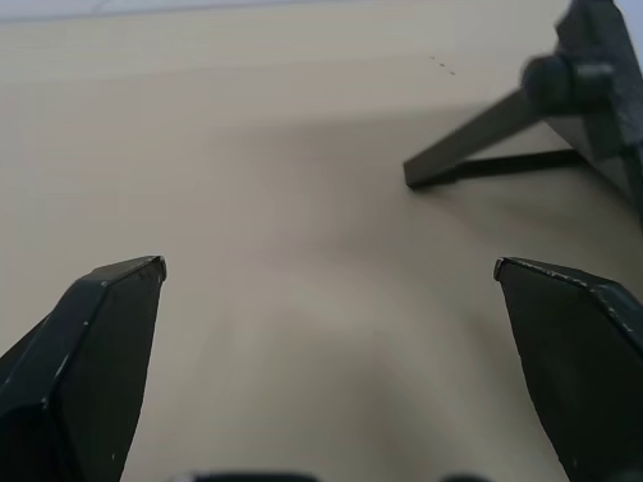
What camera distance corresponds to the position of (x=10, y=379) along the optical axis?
2.30 inches

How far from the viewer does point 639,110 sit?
98mm

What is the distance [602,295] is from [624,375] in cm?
1.2

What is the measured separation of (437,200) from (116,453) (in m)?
0.146

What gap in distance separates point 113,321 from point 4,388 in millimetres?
17

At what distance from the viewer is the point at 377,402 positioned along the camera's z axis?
0.119m

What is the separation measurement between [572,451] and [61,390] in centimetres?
7.4

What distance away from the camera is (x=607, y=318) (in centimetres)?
7.3

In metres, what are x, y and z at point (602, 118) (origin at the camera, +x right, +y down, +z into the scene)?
(0.055, -0.024, 0.100)

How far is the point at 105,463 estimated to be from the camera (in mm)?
69

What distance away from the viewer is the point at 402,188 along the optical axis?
197 millimetres

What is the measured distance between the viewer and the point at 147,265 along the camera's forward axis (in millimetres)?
90

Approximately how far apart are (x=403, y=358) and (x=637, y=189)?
64 mm

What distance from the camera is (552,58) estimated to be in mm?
100

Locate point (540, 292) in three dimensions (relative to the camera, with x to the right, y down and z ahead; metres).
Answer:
(0.039, 0.009, 0.093)

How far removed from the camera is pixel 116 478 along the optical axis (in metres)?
0.073

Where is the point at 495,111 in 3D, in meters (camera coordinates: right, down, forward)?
(0.045, -0.034, 0.133)
